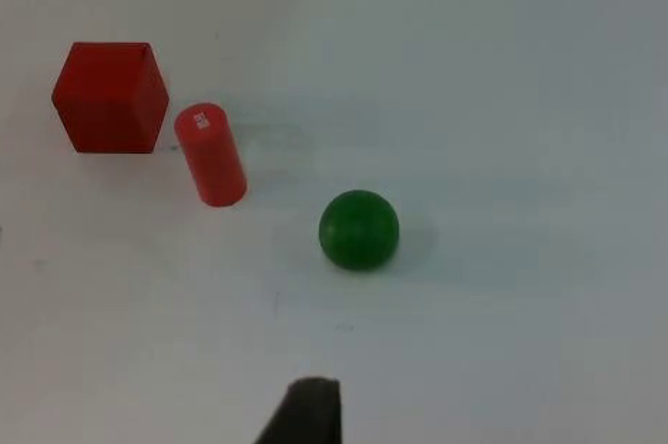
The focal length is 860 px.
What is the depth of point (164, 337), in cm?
45.6
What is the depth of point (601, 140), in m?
0.527
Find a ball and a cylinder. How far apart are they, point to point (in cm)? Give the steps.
Ball: pixel (358, 231), depth ≈ 45.3 cm
Cylinder: pixel (211, 154), depth ≈ 47.8 cm
Offset in the image plane ≈ 9.1 cm
Depth offset = 47.8 - 45.3 = 2.5 cm
Straight-line distance = √(offset in the image plane² + depth offset²) = √(9.1² + 2.5²) = 9.4 cm
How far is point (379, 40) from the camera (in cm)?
60.0
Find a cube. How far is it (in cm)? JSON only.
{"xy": [110, 96], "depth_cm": 50.5}
